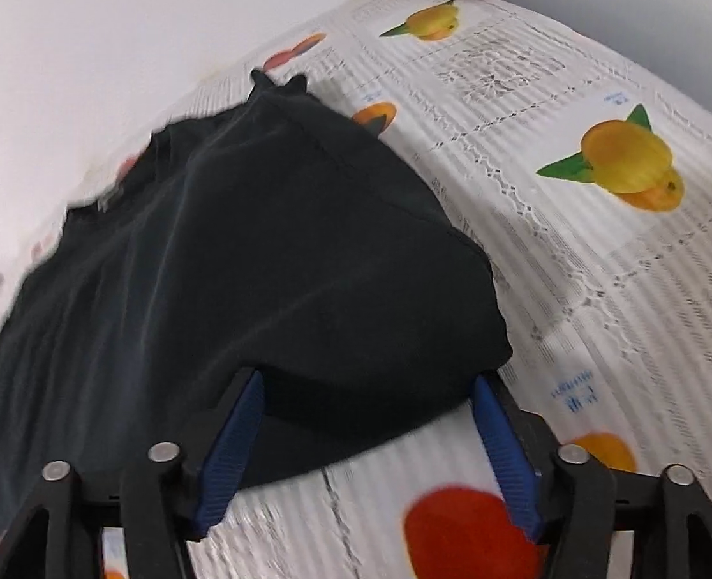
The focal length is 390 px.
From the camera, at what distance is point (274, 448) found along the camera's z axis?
133mm

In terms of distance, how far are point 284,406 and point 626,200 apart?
0.550 feet

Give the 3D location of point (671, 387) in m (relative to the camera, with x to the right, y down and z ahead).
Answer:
(0.109, 0.035, 0.102)

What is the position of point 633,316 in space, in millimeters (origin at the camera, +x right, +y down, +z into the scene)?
(104, 11, 121)

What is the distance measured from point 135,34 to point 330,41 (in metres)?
0.287

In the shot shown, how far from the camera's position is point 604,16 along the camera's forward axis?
0.881 feet

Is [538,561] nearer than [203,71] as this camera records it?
Yes

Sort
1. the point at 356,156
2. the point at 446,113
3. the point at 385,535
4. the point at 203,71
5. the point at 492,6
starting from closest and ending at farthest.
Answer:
1. the point at 385,535
2. the point at 356,156
3. the point at 446,113
4. the point at 492,6
5. the point at 203,71

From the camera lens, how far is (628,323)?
0.396 feet

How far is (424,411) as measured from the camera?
4.92 inches

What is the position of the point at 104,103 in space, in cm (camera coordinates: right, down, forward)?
(-37.6, -27.1, 44.9)

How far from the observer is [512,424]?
0.284ft

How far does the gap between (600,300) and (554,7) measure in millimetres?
410

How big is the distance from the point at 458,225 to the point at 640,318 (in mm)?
92

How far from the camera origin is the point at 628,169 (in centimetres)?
15.2

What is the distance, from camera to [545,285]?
0.144 m

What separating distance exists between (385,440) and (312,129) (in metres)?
0.136

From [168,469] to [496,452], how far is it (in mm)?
81

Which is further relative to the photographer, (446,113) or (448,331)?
(446,113)

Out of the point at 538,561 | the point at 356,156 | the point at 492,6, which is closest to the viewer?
the point at 538,561

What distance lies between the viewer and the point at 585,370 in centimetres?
12.1

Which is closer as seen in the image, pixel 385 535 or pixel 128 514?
pixel 128 514

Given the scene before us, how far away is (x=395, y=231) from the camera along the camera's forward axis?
0.132 m
